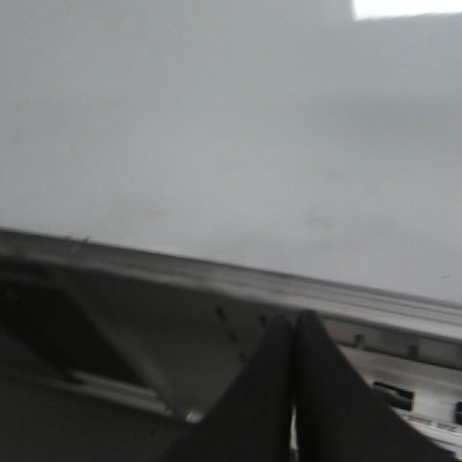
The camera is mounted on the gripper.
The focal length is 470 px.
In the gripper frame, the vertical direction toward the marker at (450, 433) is down.
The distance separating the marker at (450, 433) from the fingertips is 28.2cm.
